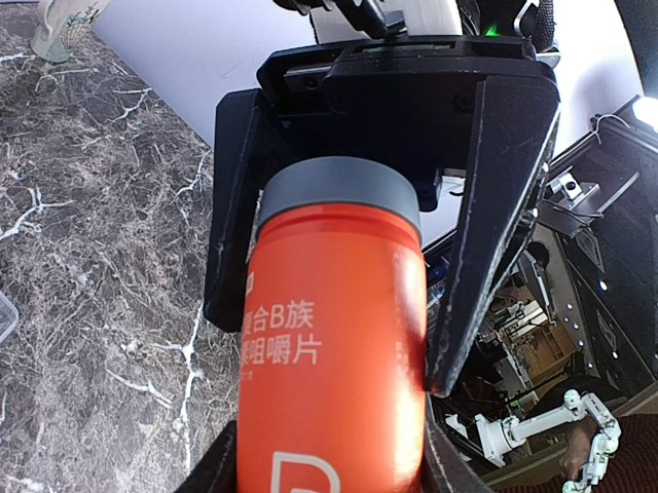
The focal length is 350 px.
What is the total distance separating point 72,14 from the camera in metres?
0.33

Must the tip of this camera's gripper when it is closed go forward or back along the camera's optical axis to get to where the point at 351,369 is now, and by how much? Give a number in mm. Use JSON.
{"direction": "back", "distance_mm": 25}

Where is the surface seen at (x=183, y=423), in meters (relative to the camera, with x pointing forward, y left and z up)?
(0.286, 0.128, -0.165)

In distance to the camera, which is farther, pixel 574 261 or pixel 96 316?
pixel 574 261

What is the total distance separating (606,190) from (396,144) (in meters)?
0.78

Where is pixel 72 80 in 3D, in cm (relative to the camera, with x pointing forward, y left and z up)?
(39.8, 37.3, 25.2)

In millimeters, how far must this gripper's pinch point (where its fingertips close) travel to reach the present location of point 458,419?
902

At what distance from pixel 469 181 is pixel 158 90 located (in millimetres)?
739

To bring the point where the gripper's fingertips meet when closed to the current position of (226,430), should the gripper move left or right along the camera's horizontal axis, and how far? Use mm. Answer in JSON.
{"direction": "left", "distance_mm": 27}

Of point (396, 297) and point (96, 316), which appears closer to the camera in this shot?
point (396, 297)

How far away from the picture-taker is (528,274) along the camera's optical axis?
2.515 ft

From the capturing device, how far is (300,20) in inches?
22.58

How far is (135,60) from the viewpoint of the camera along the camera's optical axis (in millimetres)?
596

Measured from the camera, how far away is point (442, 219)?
2.668 feet

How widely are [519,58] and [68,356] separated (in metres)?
0.34

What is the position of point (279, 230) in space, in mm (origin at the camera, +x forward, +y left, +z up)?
(87, 10, 4)

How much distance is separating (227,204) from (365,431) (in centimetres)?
7.5

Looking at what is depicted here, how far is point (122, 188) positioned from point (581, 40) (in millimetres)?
936

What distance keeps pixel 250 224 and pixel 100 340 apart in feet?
0.82

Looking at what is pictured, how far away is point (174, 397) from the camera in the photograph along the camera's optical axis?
0.30 meters

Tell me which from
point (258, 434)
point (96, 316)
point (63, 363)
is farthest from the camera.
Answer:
point (96, 316)

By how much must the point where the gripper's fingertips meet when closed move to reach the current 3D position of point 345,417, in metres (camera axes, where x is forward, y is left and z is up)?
(-0.029, -0.003, 0.021)

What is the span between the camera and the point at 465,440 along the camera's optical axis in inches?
31.19

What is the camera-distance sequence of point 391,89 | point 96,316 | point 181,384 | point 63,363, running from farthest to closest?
point 181,384 > point 96,316 > point 63,363 > point 391,89

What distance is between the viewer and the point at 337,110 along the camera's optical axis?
4.59 inches

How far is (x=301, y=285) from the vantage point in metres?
0.08
